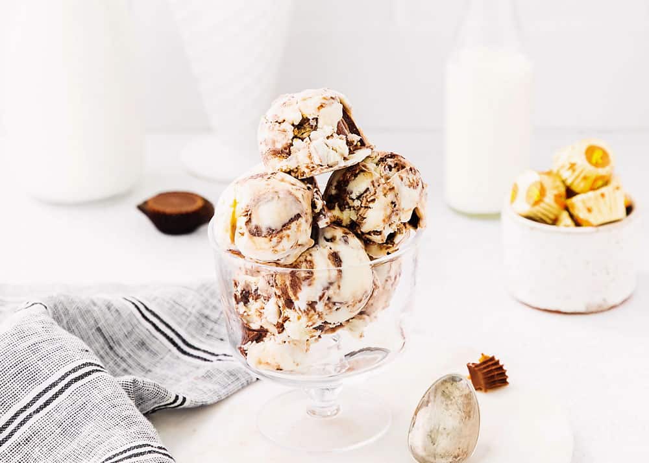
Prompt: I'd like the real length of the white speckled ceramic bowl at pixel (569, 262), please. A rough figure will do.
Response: 8 centimeters

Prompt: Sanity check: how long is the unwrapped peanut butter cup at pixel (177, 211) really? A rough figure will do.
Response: 5 centimeters

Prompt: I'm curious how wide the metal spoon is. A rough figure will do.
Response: 3 centimeters

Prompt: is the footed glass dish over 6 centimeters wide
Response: yes

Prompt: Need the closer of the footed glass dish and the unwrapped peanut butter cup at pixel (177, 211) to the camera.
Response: the footed glass dish

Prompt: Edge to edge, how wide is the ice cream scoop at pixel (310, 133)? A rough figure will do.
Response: 5 centimeters

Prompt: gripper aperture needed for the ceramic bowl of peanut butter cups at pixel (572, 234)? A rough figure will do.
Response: 8 centimeters

